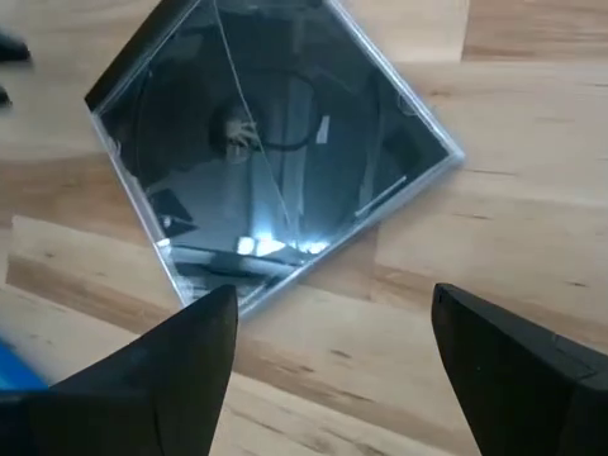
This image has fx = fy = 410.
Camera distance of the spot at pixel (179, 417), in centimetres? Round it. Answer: 7
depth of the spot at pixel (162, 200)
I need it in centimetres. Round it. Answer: 20
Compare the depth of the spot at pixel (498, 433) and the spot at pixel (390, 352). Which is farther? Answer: spot at pixel (390, 352)
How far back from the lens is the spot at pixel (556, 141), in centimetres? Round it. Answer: 13
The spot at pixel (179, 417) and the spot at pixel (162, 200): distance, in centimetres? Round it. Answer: 15
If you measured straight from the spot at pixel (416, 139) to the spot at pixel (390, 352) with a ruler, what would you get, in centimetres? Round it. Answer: 8
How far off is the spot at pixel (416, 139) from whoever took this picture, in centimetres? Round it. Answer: 15
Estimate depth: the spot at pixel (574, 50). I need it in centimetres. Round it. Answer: 13
